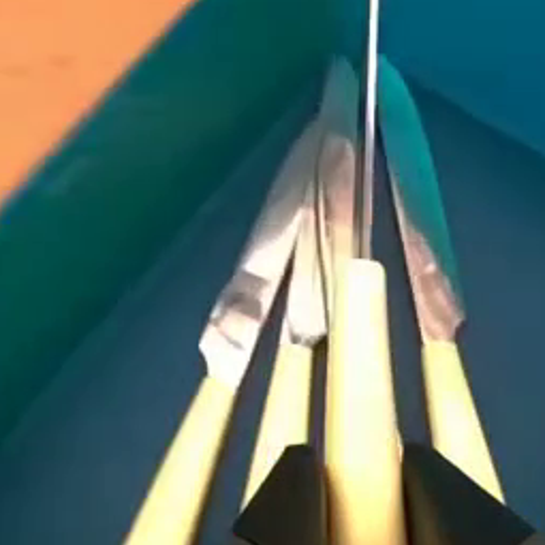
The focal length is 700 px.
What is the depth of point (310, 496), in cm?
8.4
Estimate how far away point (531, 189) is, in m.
0.225
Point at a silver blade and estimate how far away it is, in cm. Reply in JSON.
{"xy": [242, 306], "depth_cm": 21.5}
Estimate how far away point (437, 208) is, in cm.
22.3
